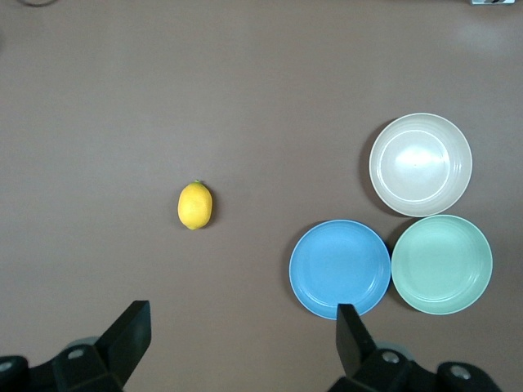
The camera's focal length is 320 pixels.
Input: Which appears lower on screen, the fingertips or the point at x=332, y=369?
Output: the point at x=332, y=369
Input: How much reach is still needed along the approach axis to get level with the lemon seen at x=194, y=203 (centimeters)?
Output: 40.6
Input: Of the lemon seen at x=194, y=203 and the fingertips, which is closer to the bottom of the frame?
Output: the fingertips
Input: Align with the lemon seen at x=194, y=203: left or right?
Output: left
